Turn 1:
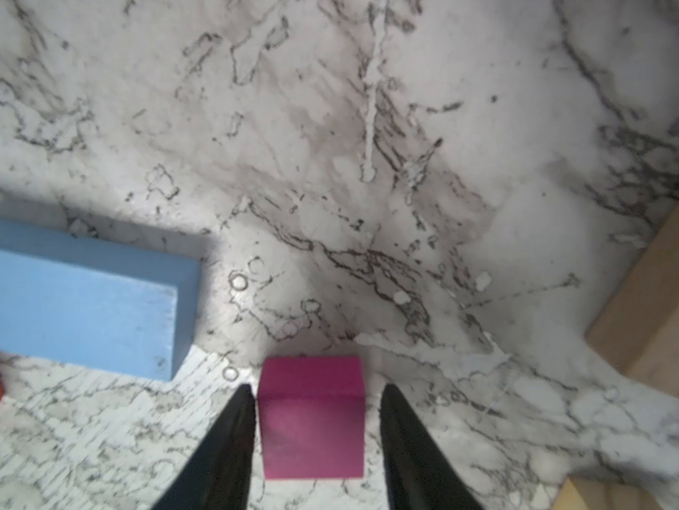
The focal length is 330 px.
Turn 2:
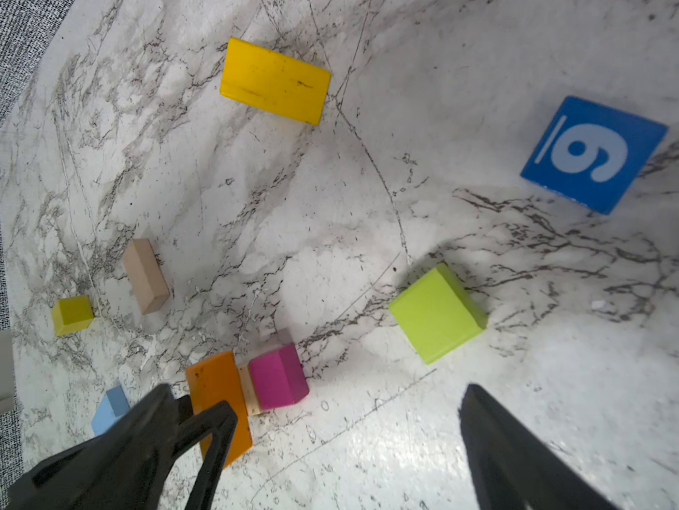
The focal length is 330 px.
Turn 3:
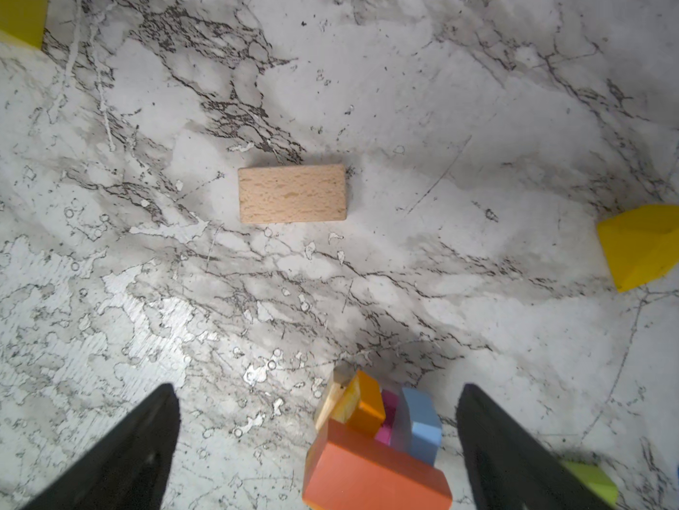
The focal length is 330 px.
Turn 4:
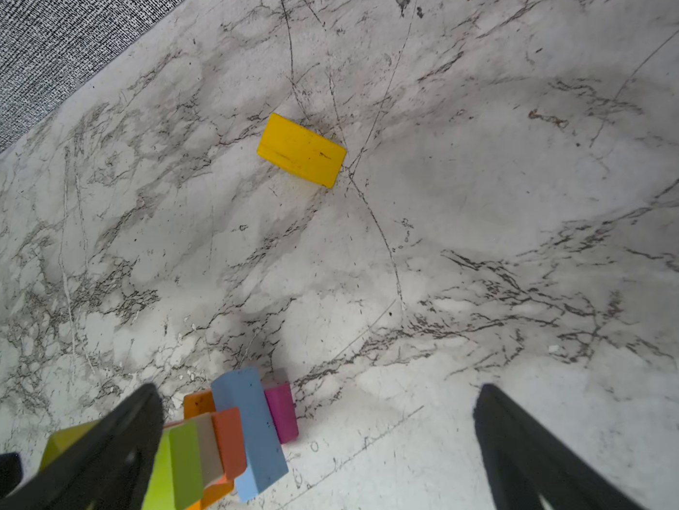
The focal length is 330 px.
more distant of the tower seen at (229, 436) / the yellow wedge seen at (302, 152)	The yellow wedge
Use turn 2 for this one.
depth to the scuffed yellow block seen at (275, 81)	18 cm
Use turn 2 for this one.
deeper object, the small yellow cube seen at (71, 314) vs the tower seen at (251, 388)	The small yellow cube
